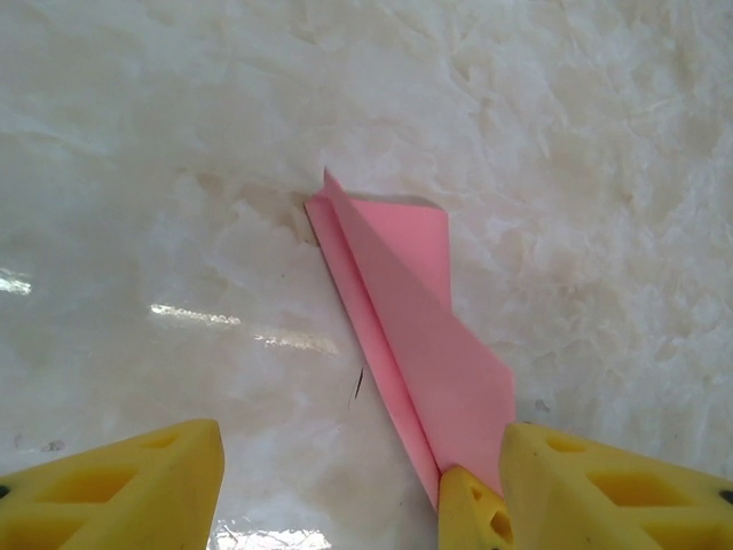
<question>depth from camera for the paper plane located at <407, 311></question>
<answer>19.0 cm.</answer>
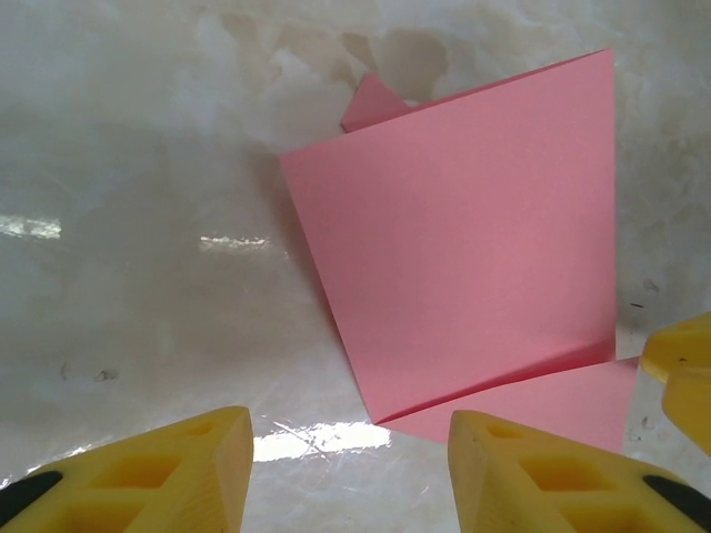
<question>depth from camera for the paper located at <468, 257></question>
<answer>13.8 cm.</answer>
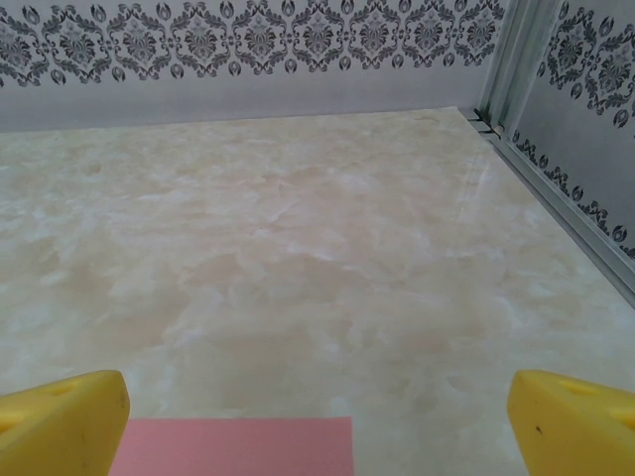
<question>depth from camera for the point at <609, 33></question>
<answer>32.9 cm.</answer>
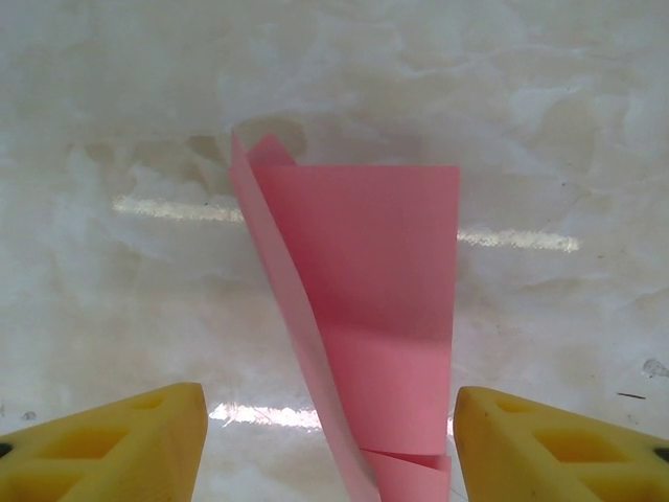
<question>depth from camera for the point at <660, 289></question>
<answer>14.2 cm.</answer>
